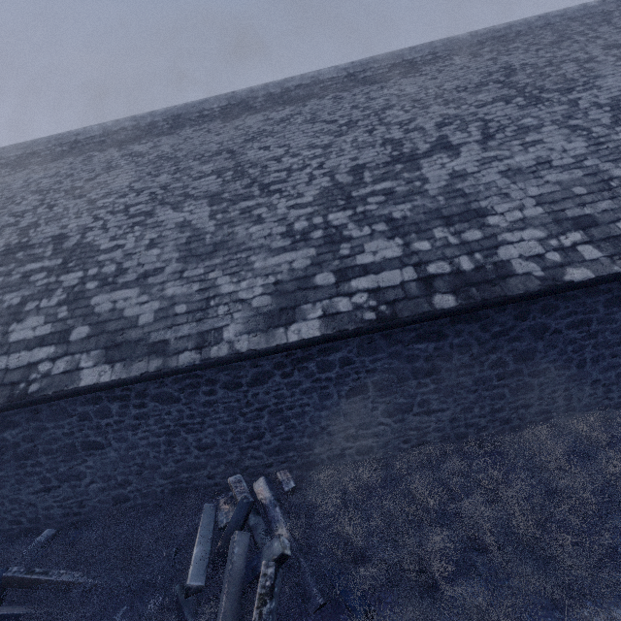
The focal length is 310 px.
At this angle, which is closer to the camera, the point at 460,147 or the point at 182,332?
the point at 182,332

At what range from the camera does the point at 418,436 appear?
18.1 feet

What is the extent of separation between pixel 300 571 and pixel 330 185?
265 inches

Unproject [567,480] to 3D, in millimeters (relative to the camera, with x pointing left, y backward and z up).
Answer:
(-3655, -4422, -2425)

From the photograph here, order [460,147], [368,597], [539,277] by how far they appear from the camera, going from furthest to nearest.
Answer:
[460,147] > [539,277] > [368,597]

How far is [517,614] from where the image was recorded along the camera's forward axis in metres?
3.15

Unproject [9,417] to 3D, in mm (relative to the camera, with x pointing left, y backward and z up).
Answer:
(5117, -5273, -1821)

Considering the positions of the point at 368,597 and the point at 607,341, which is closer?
the point at 368,597

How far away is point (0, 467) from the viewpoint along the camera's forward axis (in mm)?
5512

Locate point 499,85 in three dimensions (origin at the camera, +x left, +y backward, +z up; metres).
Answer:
(-4.79, -7.88, 5.70)

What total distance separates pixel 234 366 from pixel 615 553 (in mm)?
5273

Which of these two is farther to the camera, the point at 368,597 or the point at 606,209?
the point at 606,209

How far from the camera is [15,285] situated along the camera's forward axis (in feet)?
21.2

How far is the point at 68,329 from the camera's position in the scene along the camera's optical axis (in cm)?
562

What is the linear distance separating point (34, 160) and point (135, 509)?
10714 millimetres

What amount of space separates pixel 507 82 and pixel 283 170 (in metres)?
6.17

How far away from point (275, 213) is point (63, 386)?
15.9ft

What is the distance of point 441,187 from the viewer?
6.14 metres

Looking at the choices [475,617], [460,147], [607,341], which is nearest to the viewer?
[475,617]

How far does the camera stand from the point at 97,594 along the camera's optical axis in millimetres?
4316

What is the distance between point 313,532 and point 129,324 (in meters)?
4.49

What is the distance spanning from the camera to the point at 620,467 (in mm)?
4336

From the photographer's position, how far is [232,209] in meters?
6.91
